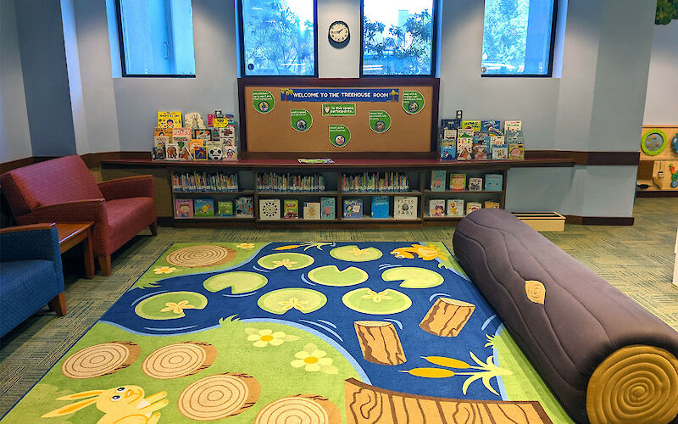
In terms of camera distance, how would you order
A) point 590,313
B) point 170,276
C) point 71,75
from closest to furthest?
point 590,313 → point 170,276 → point 71,75

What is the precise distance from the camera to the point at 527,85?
5.89m

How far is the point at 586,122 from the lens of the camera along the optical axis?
5.79m

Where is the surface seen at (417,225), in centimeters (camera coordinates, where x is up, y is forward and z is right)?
(-16, 594, 94)

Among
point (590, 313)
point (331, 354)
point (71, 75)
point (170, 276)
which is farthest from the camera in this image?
point (71, 75)

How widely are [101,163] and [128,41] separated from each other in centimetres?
150

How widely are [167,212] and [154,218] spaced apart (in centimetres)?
45

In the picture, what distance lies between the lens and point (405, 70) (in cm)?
600

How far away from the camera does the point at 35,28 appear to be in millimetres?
5121

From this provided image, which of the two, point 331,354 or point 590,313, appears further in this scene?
point 331,354

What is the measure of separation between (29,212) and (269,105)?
280 centimetres

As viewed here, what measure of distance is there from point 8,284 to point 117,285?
3.80 ft

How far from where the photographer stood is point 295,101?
591 cm

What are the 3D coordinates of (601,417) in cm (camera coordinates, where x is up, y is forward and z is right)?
(-99, 237, 126)

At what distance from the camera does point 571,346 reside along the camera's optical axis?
97.8 inches

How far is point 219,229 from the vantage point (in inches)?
233

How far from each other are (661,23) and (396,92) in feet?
12.4

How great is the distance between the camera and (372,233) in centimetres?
577

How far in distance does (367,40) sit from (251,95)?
1.53m

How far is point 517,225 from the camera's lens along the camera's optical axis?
12.8 feet

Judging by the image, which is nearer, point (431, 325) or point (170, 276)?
point (431, 325)

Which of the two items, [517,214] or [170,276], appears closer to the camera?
[170,276]

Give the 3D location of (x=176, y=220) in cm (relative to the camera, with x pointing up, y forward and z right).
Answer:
(-11, 594, -196)
